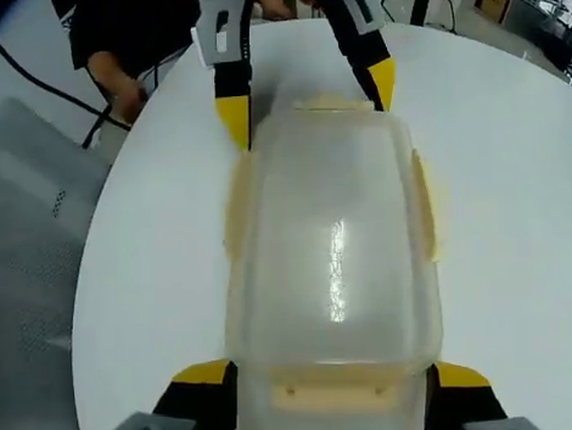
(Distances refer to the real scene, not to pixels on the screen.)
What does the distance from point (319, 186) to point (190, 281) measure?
95 mm

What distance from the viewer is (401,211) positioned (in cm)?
13.8

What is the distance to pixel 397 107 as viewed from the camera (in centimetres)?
18.9

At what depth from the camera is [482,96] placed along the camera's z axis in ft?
0.629

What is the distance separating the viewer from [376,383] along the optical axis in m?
0.102

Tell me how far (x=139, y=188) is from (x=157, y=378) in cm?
14.4

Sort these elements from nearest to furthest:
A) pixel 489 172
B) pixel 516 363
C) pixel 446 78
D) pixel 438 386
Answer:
pixel 438 386 < pixel 516 363 < pixel 489 172 < pixel 446 78

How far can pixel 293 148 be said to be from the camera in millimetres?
159

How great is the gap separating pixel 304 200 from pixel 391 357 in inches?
3.77

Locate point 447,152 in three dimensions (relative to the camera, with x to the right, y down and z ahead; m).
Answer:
(0.118, -0.050, 0.161)

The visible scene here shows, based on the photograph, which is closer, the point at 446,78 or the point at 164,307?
the point at 164,307

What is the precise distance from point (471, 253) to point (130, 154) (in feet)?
0.962

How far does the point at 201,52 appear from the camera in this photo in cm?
13.0

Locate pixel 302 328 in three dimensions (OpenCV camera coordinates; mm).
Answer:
(7, 57, 120)

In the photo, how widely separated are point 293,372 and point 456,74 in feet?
1.054

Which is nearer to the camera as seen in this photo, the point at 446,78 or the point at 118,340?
the point at 118,340

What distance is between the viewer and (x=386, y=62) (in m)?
0.148

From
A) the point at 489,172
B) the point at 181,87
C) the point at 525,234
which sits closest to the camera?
the point at 525,234

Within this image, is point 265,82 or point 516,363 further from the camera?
point 265,82

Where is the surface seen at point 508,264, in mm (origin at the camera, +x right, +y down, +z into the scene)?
(140, 29, 116)

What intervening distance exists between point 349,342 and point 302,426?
53 millimetres

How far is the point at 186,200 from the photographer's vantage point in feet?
0.571

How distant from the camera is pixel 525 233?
0.122m
